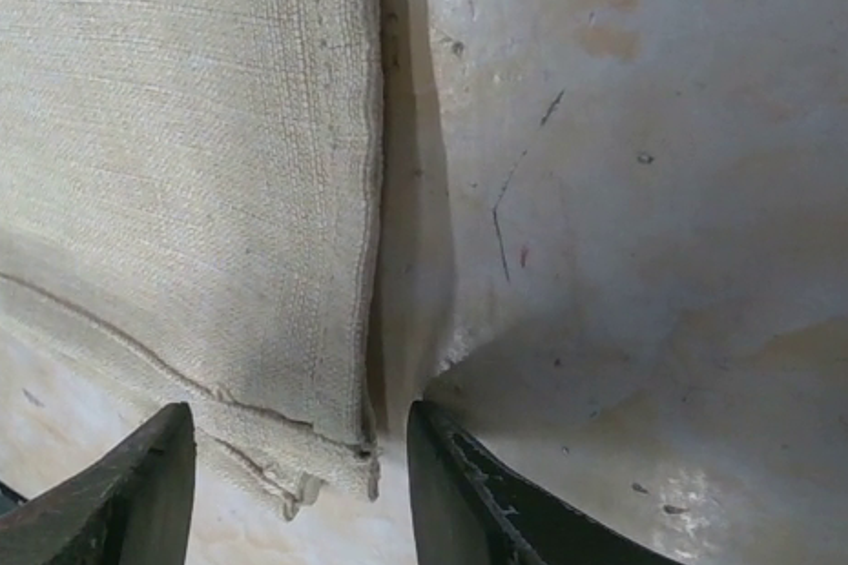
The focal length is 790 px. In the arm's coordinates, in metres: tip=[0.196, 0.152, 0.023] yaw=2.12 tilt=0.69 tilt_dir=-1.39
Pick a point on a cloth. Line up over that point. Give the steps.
Cloth: at (35, 57)
Spot straight below the gripper: (335, 387)
Gap right in the image ≈ -0.083 m
Gap up in the image ≈ 0.048 m
Image right, in the arm's axes = (cos(yaw), sin(yaw)) = (cos(2.12), sin(2.12)) = (-0.522, 0.853)
Image up, in the arm's axes = (-sin(yaw), cos(yaw)) = (-0.853, -0.522)
Move = gap right · image right + gap up · image up = -0.083 · (-0.522, 0.853) + 0.048 · (-0.853, -0.522) = (0.002, -0.096) m
New position = tip + move = (0.196, 0.152) + (0.002, -0.096) = (0.198, 0.056) m
Length of the move = √(0.002² + (-0.096)²) = 0.096 m
Already lined up (within 0.02 m)? 0.096 ≥ 0.02, so no
